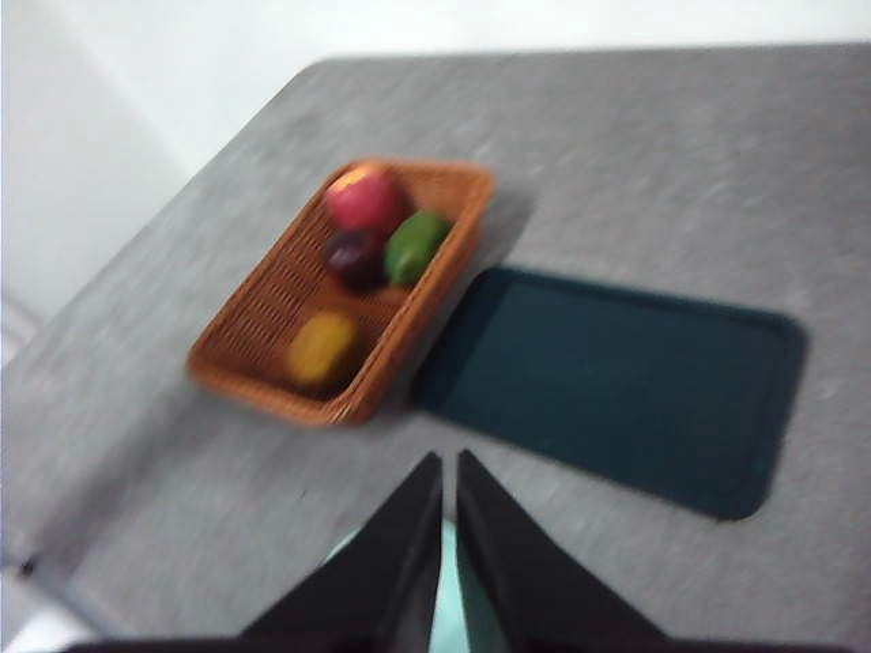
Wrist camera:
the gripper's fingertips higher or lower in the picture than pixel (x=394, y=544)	higher
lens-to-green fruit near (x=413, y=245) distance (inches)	21.1
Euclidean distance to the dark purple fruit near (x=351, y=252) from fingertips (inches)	17.5
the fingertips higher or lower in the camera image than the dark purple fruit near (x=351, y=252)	lower
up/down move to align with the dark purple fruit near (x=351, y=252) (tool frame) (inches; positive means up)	-2.6
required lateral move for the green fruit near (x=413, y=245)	left
